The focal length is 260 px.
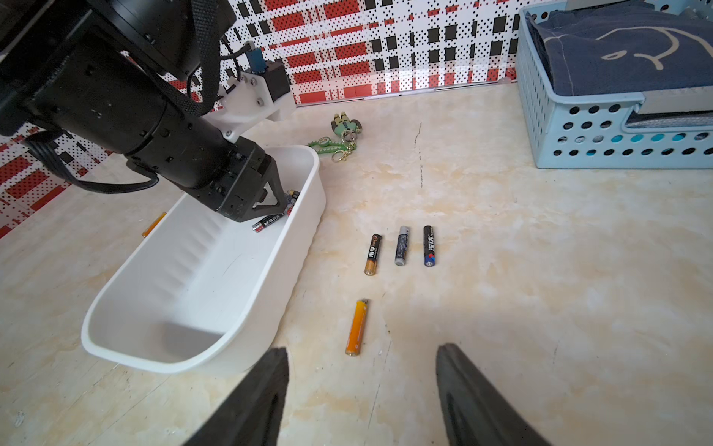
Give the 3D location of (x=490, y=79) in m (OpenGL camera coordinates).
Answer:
(0.263, 0.261, -0.494)

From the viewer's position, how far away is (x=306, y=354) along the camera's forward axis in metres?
0.23

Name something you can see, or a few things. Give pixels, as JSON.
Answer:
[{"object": "key ring", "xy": [335, 141]}]

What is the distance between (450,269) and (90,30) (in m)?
0.30

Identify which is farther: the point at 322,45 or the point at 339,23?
the point at 322,45

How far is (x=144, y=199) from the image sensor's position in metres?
0.46

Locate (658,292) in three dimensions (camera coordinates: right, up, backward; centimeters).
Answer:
(23.1, -5.0, -19.2)

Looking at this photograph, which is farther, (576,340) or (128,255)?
(128,255)

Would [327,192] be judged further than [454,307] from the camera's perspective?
Yes

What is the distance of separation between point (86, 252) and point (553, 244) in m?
0.62

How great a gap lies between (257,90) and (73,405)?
328 mm

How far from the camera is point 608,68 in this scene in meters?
0.24

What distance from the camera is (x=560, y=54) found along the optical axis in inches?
10.72

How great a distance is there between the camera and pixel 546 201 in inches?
10.50

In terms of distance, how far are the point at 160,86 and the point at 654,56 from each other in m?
0.42

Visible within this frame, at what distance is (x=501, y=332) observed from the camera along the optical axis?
0.20m

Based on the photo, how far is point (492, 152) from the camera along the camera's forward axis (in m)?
0.33

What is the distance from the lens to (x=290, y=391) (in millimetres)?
209
